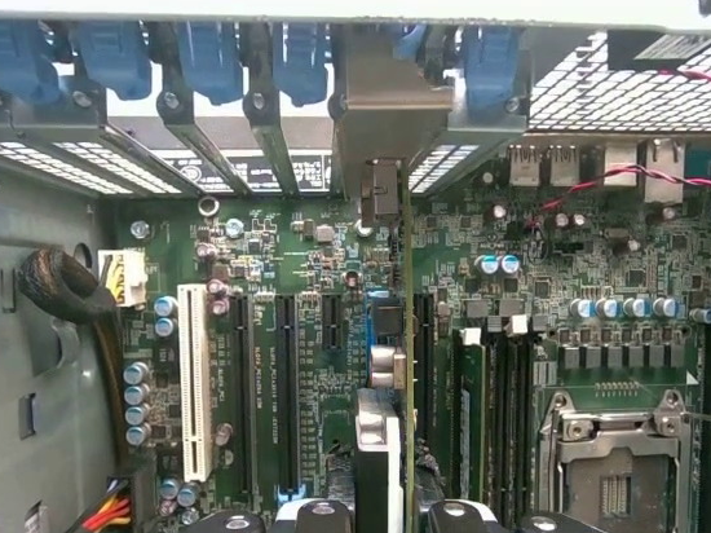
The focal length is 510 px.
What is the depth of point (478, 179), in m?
0.230
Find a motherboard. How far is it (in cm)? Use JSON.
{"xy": [560, 313], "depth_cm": 23.9}
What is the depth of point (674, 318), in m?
0.242
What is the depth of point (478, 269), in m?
0.232
